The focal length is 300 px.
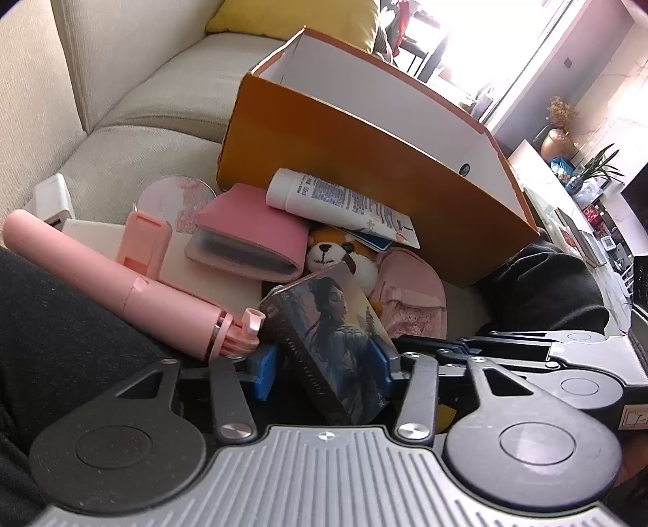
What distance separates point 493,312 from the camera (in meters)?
0.311

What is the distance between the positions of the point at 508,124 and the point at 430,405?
3.073m

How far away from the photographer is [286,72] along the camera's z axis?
31.8cm

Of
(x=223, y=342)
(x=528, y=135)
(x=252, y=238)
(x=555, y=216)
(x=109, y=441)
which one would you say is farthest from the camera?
(x=528, y=135)

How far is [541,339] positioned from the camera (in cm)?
15.9

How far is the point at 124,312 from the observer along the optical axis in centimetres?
11.6

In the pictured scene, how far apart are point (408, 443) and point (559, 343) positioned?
160mm

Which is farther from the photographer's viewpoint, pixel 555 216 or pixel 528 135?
pixel 528 135

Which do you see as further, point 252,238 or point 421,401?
point 252,238

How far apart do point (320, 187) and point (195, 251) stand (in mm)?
91

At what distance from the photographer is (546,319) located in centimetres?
23.1

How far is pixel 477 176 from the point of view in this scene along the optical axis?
1.162ft

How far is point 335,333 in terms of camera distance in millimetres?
129

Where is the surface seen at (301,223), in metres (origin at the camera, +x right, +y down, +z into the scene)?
(-0.018, -0.033, 0.193)

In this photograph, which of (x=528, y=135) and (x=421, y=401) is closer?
(x=421, y=401)

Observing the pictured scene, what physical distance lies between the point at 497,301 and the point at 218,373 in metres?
0.312

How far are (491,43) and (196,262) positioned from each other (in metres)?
3.495

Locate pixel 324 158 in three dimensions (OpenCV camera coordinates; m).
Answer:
(-0.003, -0.080, 0.196)

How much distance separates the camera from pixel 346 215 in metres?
0.189

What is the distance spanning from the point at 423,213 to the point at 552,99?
2960 mm

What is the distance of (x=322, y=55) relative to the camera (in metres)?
0.297

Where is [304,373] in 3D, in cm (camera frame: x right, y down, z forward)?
(-1.0, 4.1, 12.1)

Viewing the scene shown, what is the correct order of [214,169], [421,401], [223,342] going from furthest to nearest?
1. [214,169]
2. [223,342]
3. [421,401]
